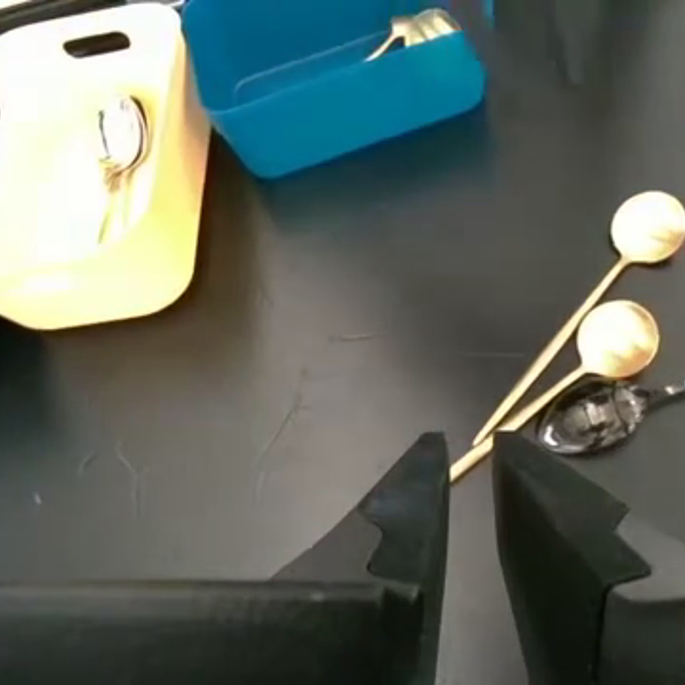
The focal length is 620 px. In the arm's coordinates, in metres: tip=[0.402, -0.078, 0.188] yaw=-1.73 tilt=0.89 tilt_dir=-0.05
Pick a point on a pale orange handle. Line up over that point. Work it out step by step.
Pale orange handle: pixel (548, 352)
Where the gripper would land: (495, 608)
Offset right in the image ≈ 0.037 m
Offset up in the image ≈ 0.123 m
Image right, in the arm's axes = (cos(yaw), sin(yaw)) = (cos(-1.73), sin(-1.73)) = (-0.159, -0.987)
Image up, in the arm's axes = (-sin(yaw), cos(yaw)) = (0.987, -0.159)
Move = offset right × image right + offset up × image up = 0.037 × (-0.159, -0.987) + 0.123 × (0.987, -0.159) = (0.116, -0.056) m
Goal = tip + move = (0.402, -0.078) + (0.116, -0.056) = (0.518, -0.134) m
Distance to move = √(0.116² + (-0.056)²) = 0.129 m
Lined up already (within 0.02 m)? 0.129 ≥ 0.02, so no
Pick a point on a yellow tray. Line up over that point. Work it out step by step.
Yellow tray: pixel (29, 265)
Where the gripper would land: (495, 608)
Offset right in the image ≈ -0.229 m
Offset up in the image ≈ 0.162 m
Image right, in the arm's axes = (cos(yaw), sin(yaw)) = (cos(-1.73), sin(-1.73)) = (-0.159, -0.987)
Image up, in the arm's axes = (-sin(yaw), cos(yaw)) = (0.987, -0.159)
Move = offset right × image right + offset up × image up = -0.229 × (-0.159, -0.987) + 0.162 × (0.987, -0.159) = (0.196, 0.200) m
Goal = tip + move = (0.402, -0.078) + (0.196, 0.200) = (0.598, 0.122) m
Distance to move = √(0.196² + 0.200²) = 0.280 m
Lined up already (within 0.02 m)? 0.280 ≥ 0.02, so no
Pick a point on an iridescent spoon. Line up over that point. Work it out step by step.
Iridescent spoon: pixel (590, 419)
Where the gripper would land: (495, 608)
Offset right in the image ≈ 0.053 m
Offset up in the image ≈ 0.085 m
Image right, in the arm's axes = (cos(yaw), sin(yaw)) = (cos(-1.73), sin(-1.73)) = (-0.159, -0.987)
Image up, in the arm's axes = (-sin(yaw), cos(yaw)) = (0.987, -0.159)
Move = offset right × image right + offset up × image up = 0.053 × (-0.159, -0.987) + 0.085 × (0.987, -0.159) = (0.075, -0.066) m
Goal = tip + move = (0.402, -0.078) + (0.075, -0.066) = (0.477, -0.144) m
Distance to move = √(0.075² + (-0.066)²) = 0.100 m
Lined up already (within 0.02 m)? 0.100 ≥ 0.02, so no
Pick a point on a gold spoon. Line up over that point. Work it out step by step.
Gold spoon: pixel (617, 333)
Where the gripper would land: (495, 608)
Offset right in the image ≈ 0.070 m
Offset up in the image ≈ 0.123 m
Image right, in the arm's axes = (cos(yaw), sin(yaw)) = (cos(-1.73), sin(-1.73)) = (-0.159, -0.987)
Image up, in the arm's axes = (-sin(yaw), cos(yaw)) = (0.987, -0.159)
Move = offset right × image right + offset up × image up = 0.070 × (-0.159, -0.987) + 0.123 × (0.987, -0.159) = (0.110, -0.089) m
Goal = tip + move = (0.402, -0.078) + (0.110, -0.089) = (0.512, -0.167) m
Distance to move = √(0.110² + (-0.089)²) = 0.141 m
Lined up already (within 0.02 m)? 0.141 ≥ 0.02, so no
